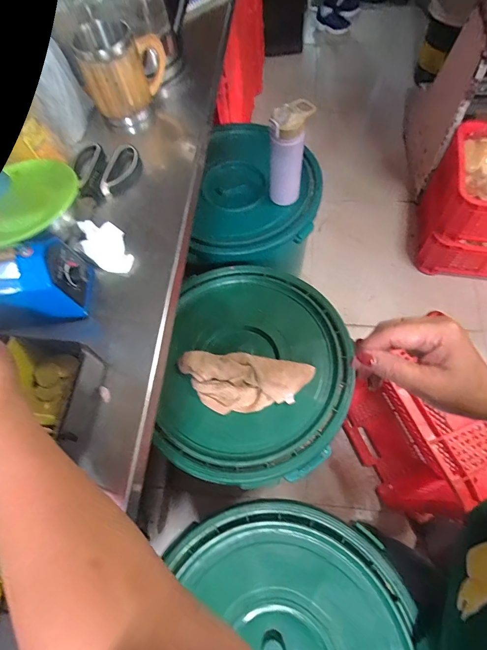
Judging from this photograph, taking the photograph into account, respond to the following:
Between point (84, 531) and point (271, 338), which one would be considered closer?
point (84, 531)

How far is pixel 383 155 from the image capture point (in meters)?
1.444

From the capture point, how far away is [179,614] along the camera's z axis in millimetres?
196

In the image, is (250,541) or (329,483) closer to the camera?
(250,541)

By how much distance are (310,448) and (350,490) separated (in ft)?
1.779

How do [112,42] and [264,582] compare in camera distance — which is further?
[264,582]

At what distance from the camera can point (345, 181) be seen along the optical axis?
1.454m

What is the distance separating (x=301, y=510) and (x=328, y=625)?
157 mm

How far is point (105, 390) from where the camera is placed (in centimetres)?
37.6

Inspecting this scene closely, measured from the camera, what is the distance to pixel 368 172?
57.01 inches

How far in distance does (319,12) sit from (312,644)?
8.533 ft

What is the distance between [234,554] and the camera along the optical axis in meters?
0.574

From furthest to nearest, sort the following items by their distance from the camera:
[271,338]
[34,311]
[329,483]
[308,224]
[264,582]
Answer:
[329,483], [308,224], [271,338], [264,582], [34,311]

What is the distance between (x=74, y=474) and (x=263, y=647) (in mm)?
485

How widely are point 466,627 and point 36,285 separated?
44.6cm

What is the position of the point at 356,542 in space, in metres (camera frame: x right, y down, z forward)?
(0.179, 0.344, 0.559)

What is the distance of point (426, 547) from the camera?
0.949 metres

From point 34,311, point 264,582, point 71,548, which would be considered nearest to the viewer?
point 71,548

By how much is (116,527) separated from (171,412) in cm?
44.8

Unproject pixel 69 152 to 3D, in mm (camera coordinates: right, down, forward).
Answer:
(-258, -255, 524)

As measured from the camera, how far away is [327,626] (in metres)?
0.532

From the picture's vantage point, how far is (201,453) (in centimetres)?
63.5

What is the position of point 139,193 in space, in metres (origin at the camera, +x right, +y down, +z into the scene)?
(-0.192, -0.243, 0.654)
